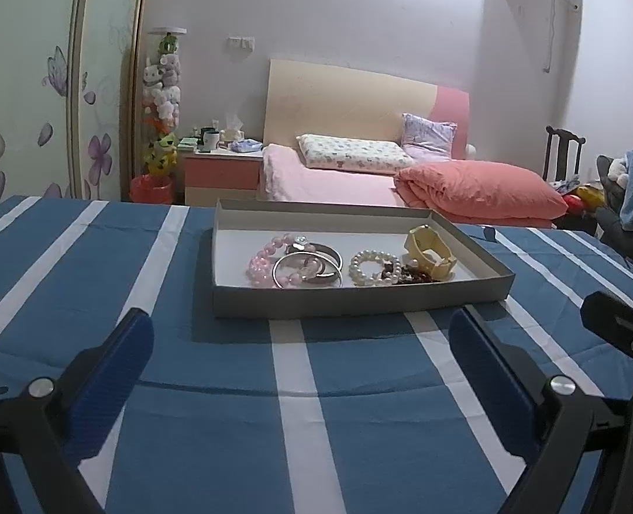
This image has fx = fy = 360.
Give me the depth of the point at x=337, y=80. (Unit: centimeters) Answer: 209.6 centimeters
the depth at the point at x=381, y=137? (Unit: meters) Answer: 2.295 meters
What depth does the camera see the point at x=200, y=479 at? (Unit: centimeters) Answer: 16.9 centimeters
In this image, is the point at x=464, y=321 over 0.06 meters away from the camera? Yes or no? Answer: yes
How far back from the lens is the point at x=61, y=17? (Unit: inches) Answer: 34.8 inches
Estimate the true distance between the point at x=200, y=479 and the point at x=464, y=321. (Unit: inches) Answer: 6.6 inches
